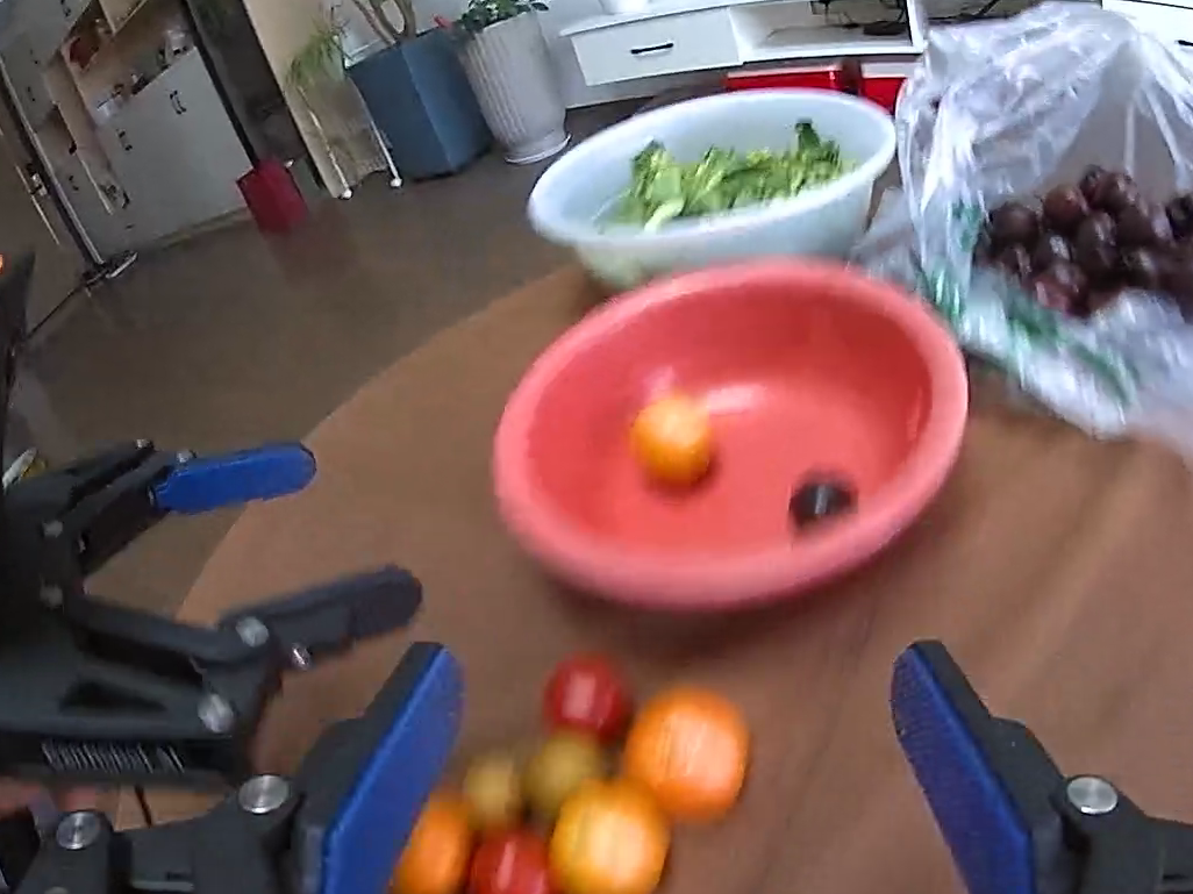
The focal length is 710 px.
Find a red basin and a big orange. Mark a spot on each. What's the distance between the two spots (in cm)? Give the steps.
Red basin: pixel (818, 369), depth ≈ 34.8 cm
Big orange: pixel (687, 746), depth ≈ 21.2 cm
Offset across the image ≈ 15.2 cm
Depth offset = 34.8 - 21.2 = 13.6 cm
Straight-line distance = sqrt(offset across the image^2 + depth offset^2) = sqrt(15.2^2 + 13.6^2) = 20.4 cm
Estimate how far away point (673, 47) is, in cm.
178.8
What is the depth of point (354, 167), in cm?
263.3
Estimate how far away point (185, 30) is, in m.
2.29
